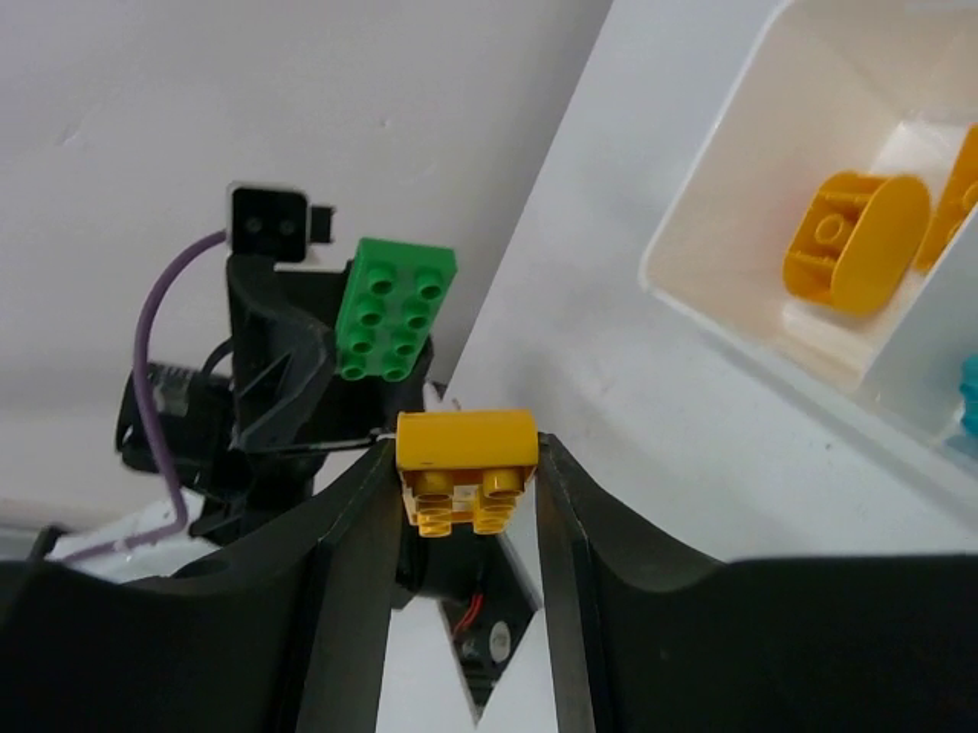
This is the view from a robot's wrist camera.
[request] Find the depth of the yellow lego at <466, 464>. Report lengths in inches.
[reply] 5.1 in
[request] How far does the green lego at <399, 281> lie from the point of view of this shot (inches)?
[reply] 8.0 in
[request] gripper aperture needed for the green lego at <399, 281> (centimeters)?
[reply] 3.2 cm
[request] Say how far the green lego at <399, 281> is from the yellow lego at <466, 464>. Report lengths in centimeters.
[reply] 9.4 cm
